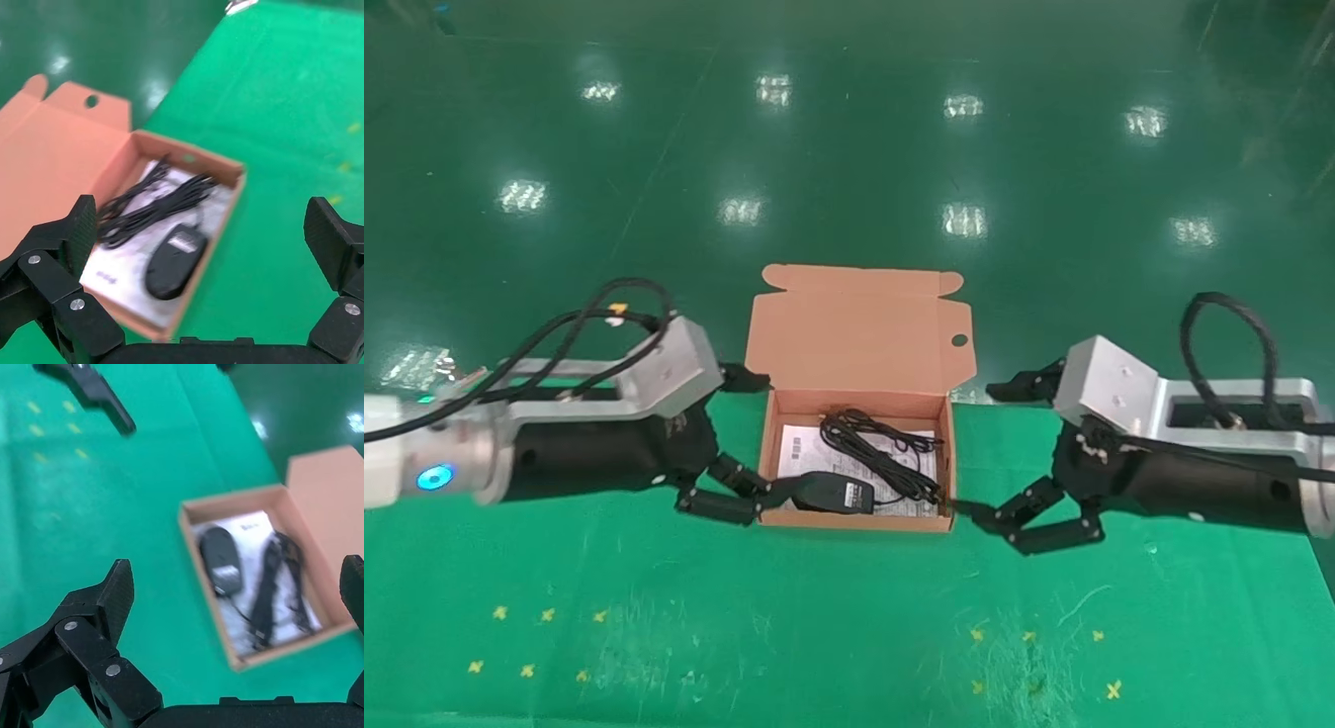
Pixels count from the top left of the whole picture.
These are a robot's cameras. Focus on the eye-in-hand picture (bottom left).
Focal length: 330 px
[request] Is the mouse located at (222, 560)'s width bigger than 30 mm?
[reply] Yes.
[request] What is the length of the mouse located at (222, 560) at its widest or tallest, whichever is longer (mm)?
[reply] 104 mm.
